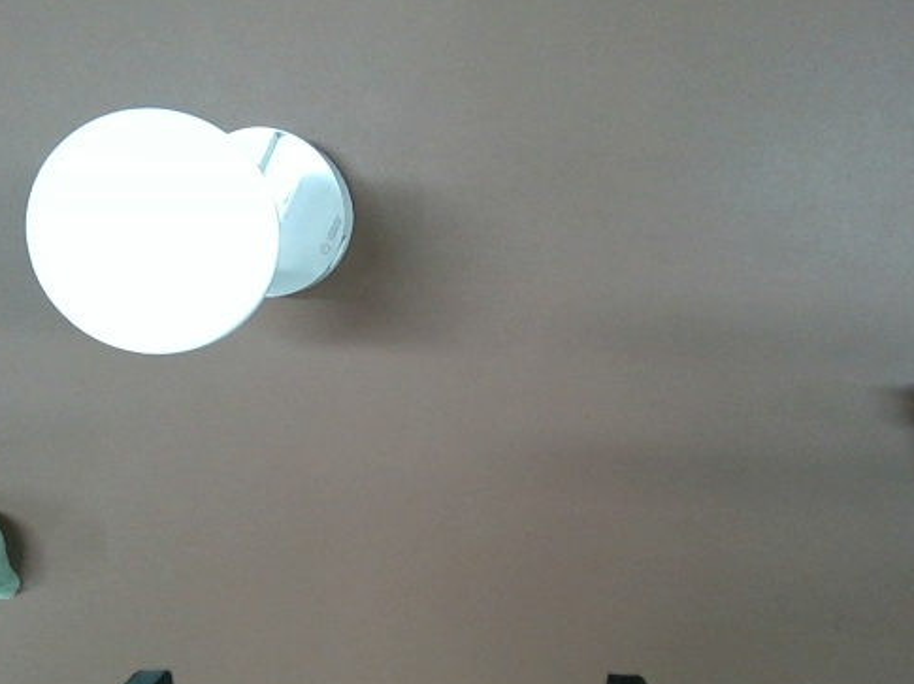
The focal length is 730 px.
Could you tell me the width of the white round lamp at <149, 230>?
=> Around 4.4 inches, I'd say.
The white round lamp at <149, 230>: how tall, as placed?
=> Its top is 9.3 inches up.
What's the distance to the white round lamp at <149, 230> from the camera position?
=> Depth: 13.5 inches.
